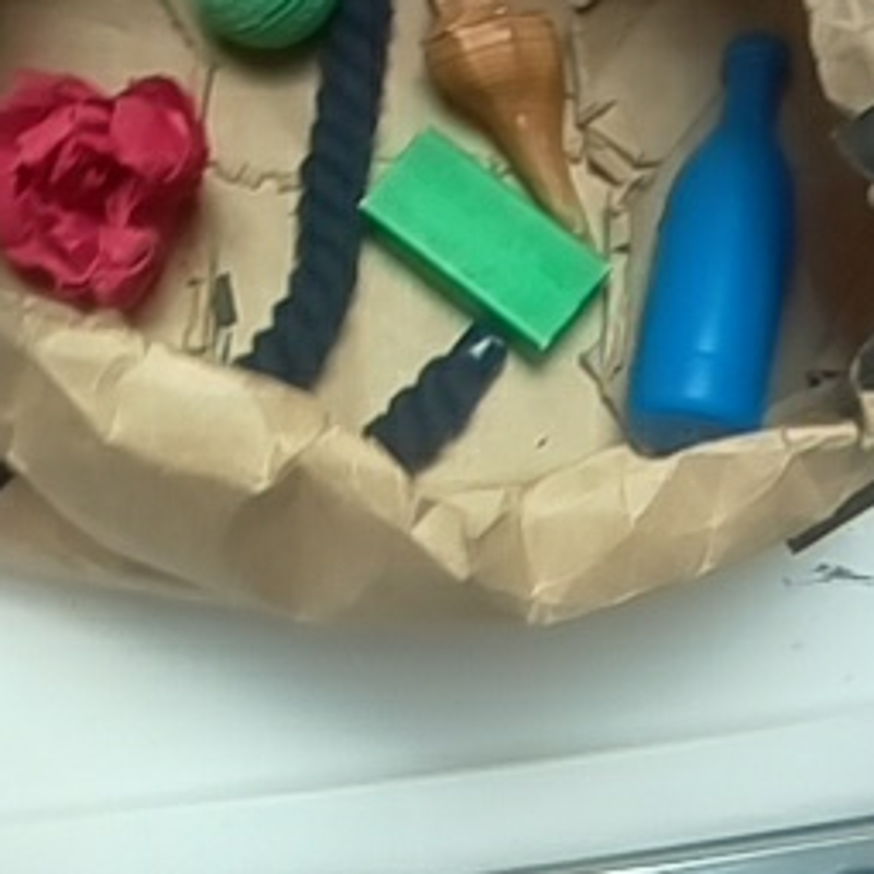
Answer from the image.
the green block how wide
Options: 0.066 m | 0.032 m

0.032 m

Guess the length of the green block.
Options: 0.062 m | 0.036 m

0.062 m

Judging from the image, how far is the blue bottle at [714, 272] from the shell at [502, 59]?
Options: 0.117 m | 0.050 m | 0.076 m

0.076 m

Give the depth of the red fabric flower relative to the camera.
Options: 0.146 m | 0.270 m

0.270 m

